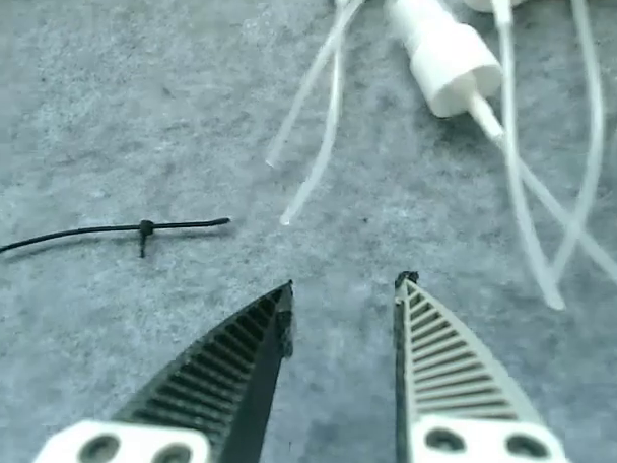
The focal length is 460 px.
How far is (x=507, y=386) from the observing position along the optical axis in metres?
0.089

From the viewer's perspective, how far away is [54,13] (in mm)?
225

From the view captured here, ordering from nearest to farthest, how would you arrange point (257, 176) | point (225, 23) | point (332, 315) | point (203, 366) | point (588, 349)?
1. point (203, 366)
2. point (588, 349)
3. point (332, 315)
4. point (257, 176)
5. point (225, 23)

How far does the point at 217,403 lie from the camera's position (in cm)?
8.9

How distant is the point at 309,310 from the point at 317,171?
48mm

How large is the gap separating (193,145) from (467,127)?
0.331 ft

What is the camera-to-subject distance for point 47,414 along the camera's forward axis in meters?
0.169

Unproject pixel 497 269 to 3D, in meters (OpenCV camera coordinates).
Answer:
(0.055, 0.011, 0.134)

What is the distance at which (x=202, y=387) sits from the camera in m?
0.093

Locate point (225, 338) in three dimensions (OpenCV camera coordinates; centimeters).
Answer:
(-2.0, 2.5, 10.9)

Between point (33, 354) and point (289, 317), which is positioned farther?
point (33, 354)

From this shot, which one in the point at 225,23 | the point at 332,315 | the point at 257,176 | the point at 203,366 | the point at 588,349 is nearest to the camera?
the point at 203,366

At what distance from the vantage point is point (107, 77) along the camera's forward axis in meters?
0.203

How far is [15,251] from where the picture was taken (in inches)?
7.60

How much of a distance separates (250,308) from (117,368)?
0.074m

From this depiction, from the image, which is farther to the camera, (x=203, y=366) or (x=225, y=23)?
(x=225, y=23)

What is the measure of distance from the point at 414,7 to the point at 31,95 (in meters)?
0.177

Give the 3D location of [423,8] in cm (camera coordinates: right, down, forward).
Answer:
(3.6, -7.0, 14.5)

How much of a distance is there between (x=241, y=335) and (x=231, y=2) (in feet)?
0.480

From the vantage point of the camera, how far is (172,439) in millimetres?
76

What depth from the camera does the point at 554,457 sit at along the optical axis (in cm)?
7.1

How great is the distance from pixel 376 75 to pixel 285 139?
0.129 feet

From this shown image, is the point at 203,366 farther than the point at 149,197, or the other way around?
the point at 149,197
